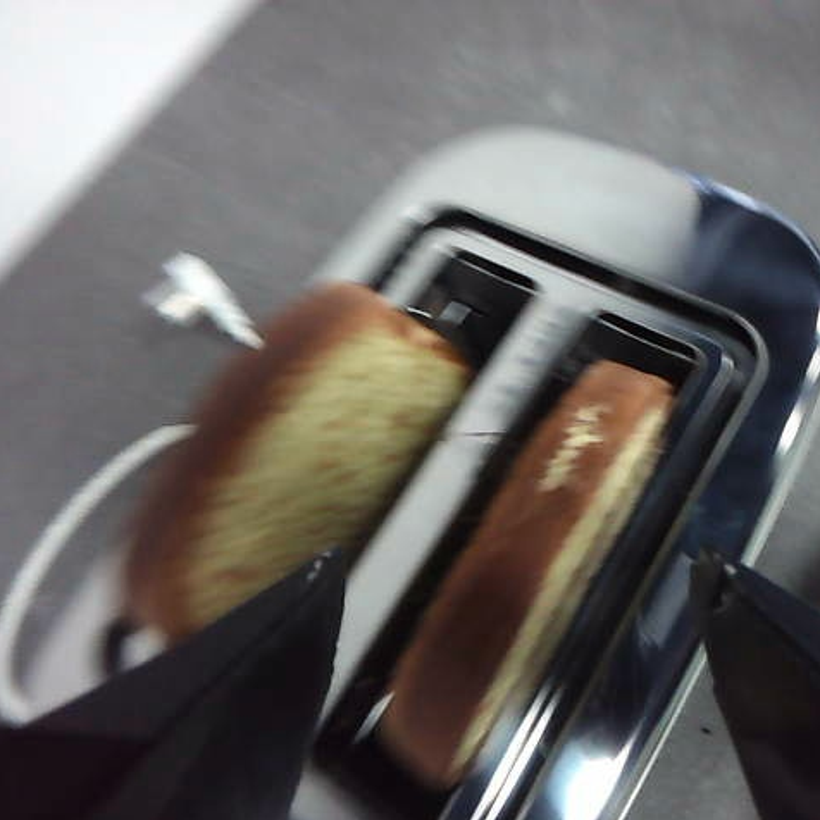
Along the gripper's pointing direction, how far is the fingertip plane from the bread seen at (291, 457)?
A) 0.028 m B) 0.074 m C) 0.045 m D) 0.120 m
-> B) 0.074 m
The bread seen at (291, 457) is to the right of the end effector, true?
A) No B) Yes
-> A) No
